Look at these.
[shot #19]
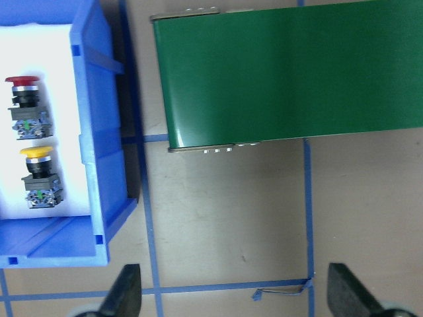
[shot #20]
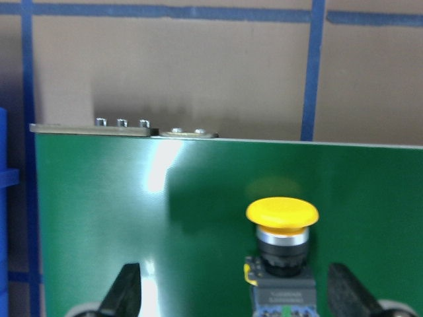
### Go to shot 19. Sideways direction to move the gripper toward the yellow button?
left

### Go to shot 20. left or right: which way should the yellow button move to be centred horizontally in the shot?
left

